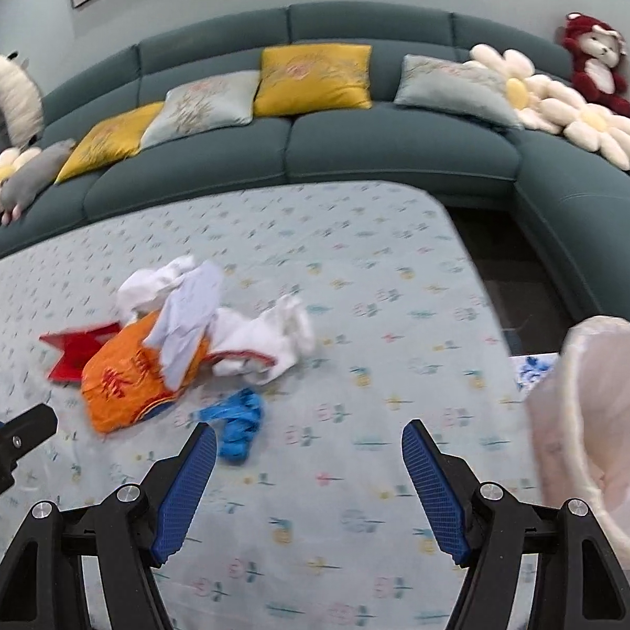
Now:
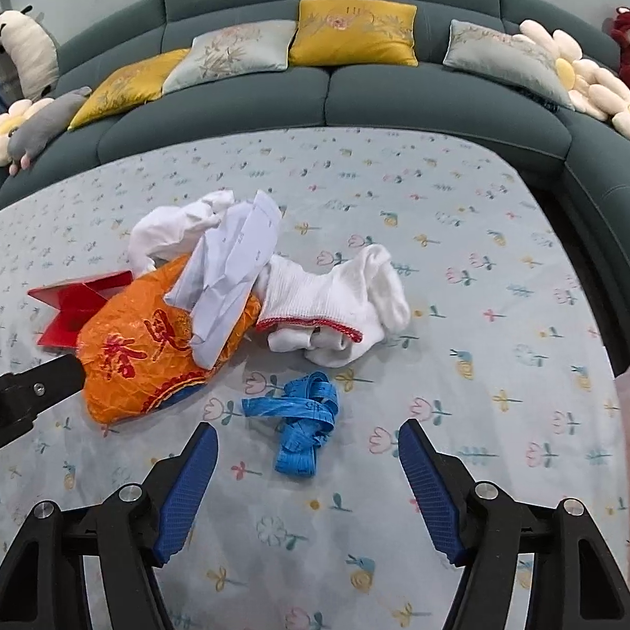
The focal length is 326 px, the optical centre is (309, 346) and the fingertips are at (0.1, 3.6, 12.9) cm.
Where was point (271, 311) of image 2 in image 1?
[215, 347]
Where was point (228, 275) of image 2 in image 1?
[183, 324]
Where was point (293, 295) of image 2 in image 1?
[230, 335]
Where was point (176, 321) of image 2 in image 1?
[153, 357]
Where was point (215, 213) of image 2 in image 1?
[180, 275]
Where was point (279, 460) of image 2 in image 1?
[220, 449]
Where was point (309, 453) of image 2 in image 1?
[241, 443]
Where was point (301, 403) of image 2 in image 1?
[234, 408]
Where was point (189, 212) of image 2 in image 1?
[161, 275]
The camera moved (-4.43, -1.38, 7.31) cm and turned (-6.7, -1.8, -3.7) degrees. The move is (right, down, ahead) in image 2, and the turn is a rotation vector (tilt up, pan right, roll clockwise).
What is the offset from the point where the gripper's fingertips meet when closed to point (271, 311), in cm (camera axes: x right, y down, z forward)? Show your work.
Same point in image 1: (215, 347)
Lens distortion: too large to triangulate
Depth ~ 18.1 cm
Right of the camera = (x - centre x) * depth / focal length = (271 - 309) * 18.1 / 326 = -2.1 cm
Down from the camera = (y - centre y) * depth / focal length = (311 - 346) * 18.1 / 326 = -1.9 cm
Offset = (right, down, depth) - fingertips = (-2.1, -1.9, 18.1) - (0.1, 3.6, 12.9) = (-2.2, -5.5, 5.2) cm
Between the fingers? no
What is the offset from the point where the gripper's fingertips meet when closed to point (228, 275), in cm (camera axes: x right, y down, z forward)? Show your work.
Same point in image 1: (183, 324)
Lens distortion: too large to triangulate
Depth ~ 15.7 cm
Right of the camera = (x - centre x) * depth / focal length = (228 - 309) * 15.7 / 326 = -3.9 cm
Down from the camera = (y - centre y) * depth / focal length = (275 - 346) * 15.7 / 326 = -3.4 cm
Offset = (right, down, depth) - fingertips = (-3.9, -3.4, 15.7) - (0.1, 3.6, 12.9) = (-4.0, -7.0, 2.8) cm
Between the fingers? no
